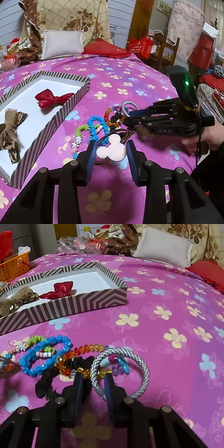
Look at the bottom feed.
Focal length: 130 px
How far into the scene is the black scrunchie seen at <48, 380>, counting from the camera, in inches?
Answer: About 4.8 in
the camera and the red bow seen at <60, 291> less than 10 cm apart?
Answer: No
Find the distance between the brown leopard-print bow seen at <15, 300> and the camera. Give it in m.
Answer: About 0.225 m
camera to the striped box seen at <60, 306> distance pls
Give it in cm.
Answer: About 19.2 cm
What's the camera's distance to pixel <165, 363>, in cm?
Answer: About 15.0 cm
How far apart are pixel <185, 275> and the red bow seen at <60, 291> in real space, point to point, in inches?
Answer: About 20.9 in
